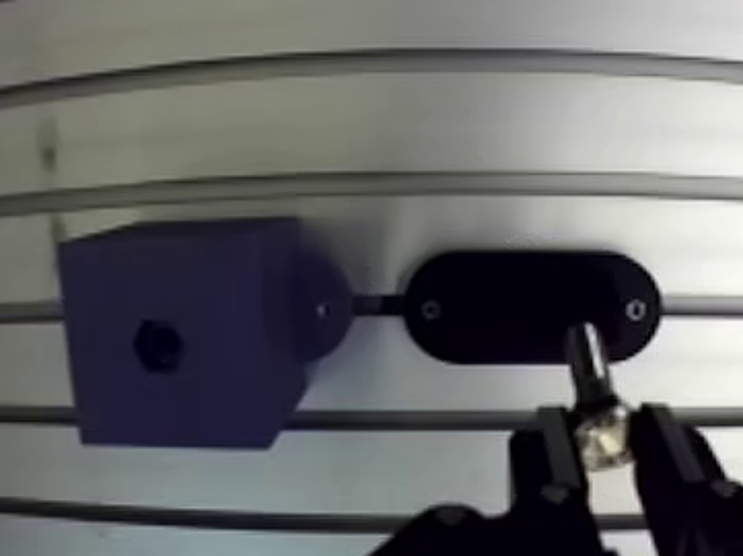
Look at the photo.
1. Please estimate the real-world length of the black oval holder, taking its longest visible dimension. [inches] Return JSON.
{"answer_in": 4.6}
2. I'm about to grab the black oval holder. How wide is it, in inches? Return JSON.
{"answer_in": 1.8}
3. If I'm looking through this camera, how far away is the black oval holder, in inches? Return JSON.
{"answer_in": 12.3}
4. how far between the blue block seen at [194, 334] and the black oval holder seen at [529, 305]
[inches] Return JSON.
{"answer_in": 5.1}
